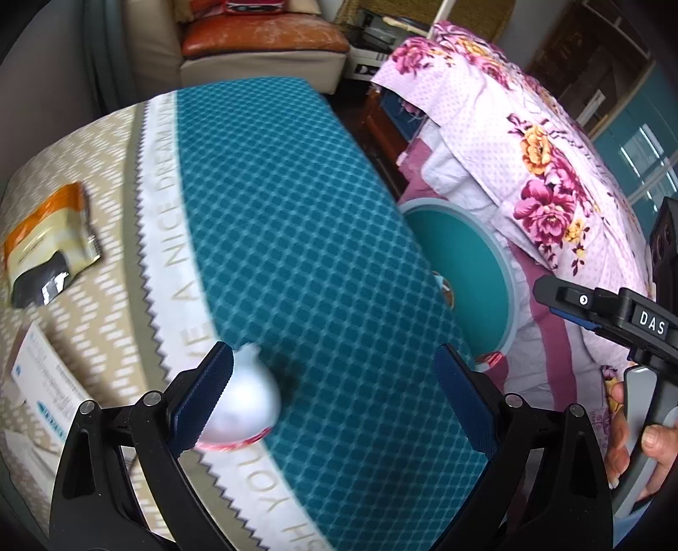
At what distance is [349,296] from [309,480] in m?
0.136

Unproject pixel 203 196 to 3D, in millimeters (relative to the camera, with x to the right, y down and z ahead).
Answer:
(-109, -67, 196)

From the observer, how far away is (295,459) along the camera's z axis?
0.138 metres

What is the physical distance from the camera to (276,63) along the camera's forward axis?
71.0 cm

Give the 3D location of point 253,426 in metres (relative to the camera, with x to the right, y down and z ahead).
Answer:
(-0.042, 0.080, 0.118)

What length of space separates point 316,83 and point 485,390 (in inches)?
45.91

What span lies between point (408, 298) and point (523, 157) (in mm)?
379

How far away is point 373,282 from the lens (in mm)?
202

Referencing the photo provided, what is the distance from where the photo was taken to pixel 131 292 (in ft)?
0.498

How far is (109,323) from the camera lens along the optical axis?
13.9 centimetres

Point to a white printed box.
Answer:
(43, 382)

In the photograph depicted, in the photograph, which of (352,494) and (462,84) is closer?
(352,494)

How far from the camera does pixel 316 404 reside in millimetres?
156

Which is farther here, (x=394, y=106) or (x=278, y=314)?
(x=394, y=106)

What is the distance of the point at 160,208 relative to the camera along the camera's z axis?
18.2 cm

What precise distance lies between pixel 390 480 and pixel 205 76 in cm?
112.3

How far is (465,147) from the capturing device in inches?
16.24

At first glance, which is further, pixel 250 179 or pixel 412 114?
pixel 412 114
